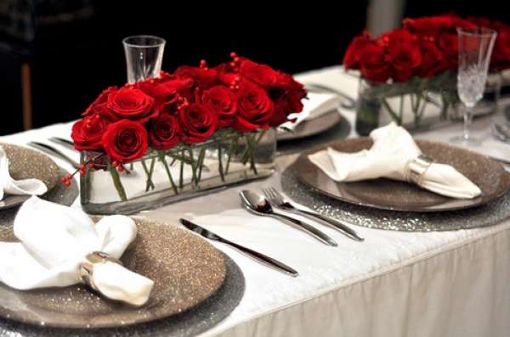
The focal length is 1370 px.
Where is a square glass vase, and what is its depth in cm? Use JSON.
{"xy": [177, 172], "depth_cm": 192.4}
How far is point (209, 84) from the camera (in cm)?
196.0
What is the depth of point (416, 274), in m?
1.812
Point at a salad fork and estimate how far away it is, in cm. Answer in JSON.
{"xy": [293, 209], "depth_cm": 191.2}
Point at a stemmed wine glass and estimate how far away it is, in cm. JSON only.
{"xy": [473, 71], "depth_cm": 217.5}
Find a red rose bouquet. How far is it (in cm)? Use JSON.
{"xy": [185, 117], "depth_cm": 185.1}
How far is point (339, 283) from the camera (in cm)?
172.9
